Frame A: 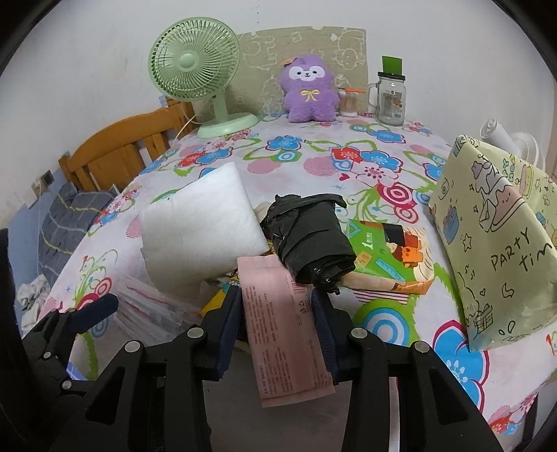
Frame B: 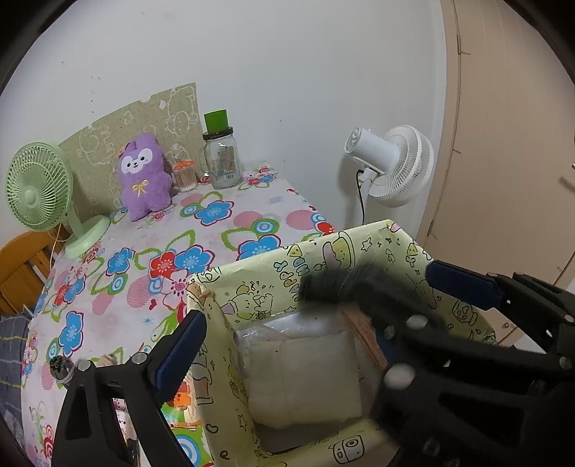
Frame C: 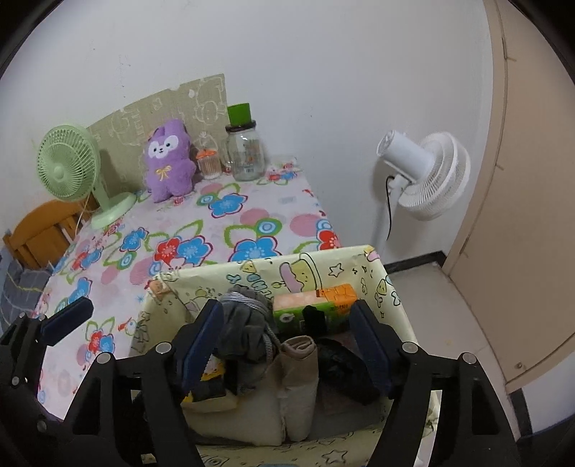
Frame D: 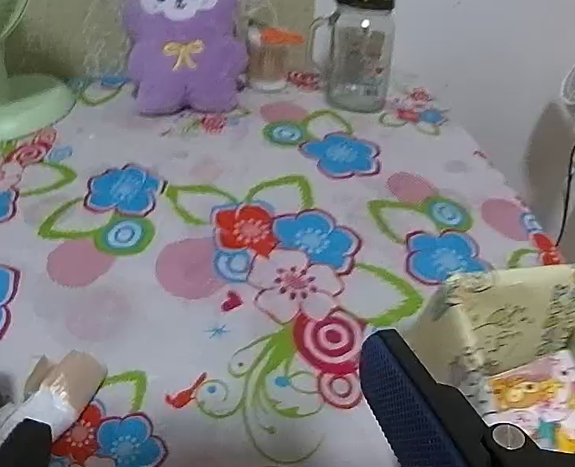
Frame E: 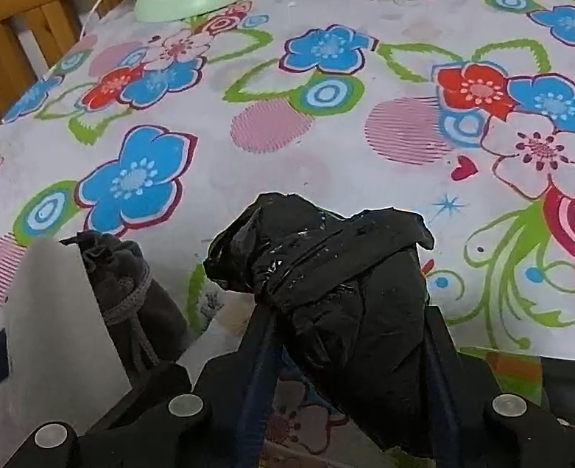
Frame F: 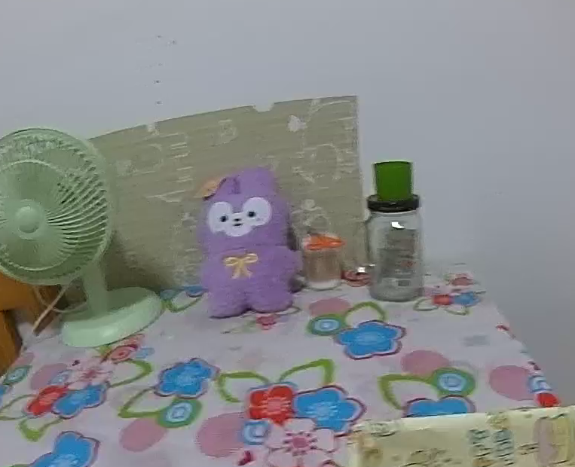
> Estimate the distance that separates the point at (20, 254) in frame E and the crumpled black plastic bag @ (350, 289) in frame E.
22.9 cm
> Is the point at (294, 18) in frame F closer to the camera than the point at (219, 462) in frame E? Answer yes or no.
no
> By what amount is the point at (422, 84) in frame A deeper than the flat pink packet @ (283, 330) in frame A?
30.9 cm
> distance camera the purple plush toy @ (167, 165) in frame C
46.4 cm
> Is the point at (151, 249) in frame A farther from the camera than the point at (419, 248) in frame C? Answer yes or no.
no
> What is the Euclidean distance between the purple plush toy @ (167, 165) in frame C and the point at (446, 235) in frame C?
129.1 cm
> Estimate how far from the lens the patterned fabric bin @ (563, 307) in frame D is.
23.7 cm
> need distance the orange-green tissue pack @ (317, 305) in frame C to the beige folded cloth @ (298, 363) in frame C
5.7 cm
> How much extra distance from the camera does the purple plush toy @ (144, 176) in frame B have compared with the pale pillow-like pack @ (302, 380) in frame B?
27.3 cm
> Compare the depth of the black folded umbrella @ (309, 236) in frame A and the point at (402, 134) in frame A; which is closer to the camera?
the black folded umbrella @ (309, 236) in frame A
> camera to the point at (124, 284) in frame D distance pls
32.7 cm
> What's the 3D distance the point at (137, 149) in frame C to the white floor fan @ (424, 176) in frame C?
84.4 cm
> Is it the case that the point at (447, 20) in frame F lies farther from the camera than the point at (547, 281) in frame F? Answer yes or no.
no
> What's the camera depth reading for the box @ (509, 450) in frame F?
23.5 cm
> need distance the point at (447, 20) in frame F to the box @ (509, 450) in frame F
63.3 cm
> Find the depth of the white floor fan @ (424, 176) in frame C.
50.5 cm
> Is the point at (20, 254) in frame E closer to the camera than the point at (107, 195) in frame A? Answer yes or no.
yes
